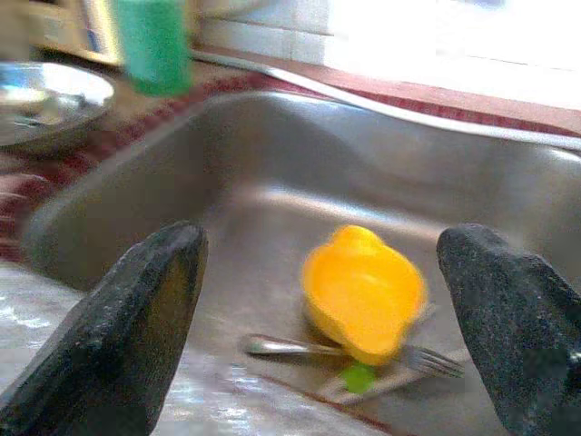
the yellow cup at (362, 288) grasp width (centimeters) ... 10.6
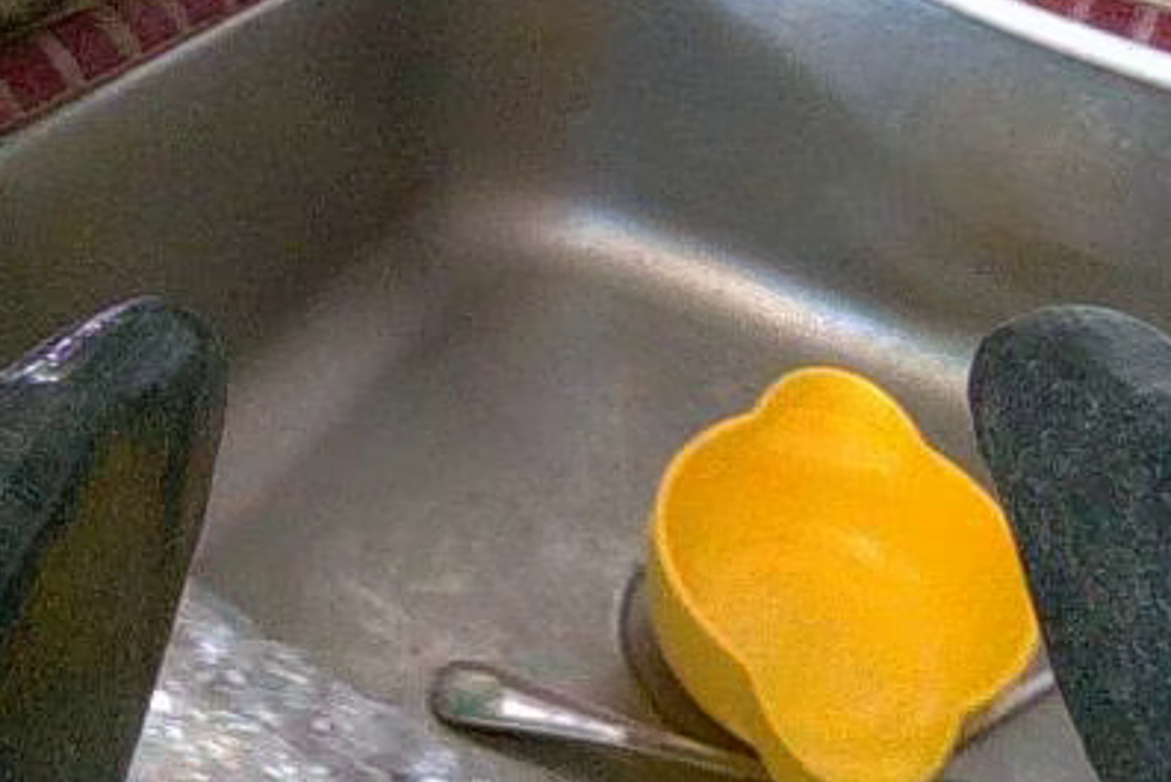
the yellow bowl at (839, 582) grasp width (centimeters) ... 10.3
